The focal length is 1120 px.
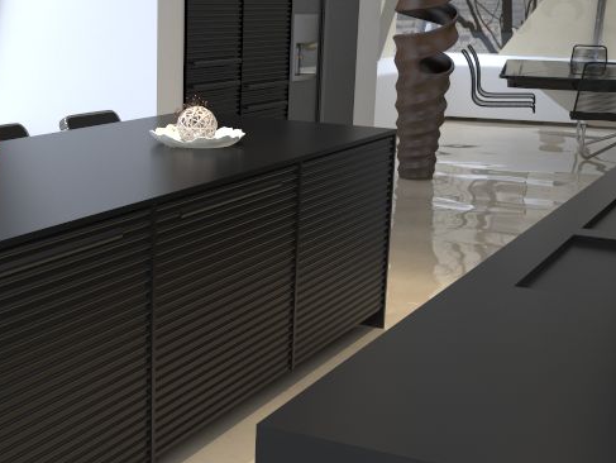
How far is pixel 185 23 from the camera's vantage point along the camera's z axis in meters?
5.80

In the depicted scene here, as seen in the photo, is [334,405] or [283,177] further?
[283,177]

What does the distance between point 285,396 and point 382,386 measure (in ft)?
7.89

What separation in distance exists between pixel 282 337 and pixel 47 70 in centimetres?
270

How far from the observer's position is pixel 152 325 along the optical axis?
305 centimetres

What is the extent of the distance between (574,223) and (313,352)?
1.54 metres

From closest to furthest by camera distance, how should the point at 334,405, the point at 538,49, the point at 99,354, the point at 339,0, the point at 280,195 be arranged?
the point at 334,405 < the point at 99,354 < the point at 280,195 < the point at 339,0 < the point at 538,49

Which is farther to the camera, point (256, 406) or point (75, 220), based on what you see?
point (256, 406)

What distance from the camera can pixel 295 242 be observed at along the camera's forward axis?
3.89 metres

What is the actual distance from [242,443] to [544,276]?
1479 mm

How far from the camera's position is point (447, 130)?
39.4ft

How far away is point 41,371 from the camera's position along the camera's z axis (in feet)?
8.53

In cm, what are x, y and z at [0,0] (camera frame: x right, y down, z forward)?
(-164, -123, 597)

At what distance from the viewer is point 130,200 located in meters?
2.92

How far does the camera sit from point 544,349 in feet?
5.94

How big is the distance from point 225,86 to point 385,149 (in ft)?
6.01

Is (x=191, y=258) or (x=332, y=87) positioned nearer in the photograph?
(x=191, y=258)

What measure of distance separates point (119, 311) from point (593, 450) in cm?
171

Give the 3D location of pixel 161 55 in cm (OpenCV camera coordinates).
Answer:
(-74, -88, 565)

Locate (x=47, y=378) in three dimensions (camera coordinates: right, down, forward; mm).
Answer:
(-622, 351, 2632)

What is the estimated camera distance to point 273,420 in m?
1.45

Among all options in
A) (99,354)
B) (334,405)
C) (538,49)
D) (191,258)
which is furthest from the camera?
(538,49)

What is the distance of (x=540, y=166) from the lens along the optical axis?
9.74 metres
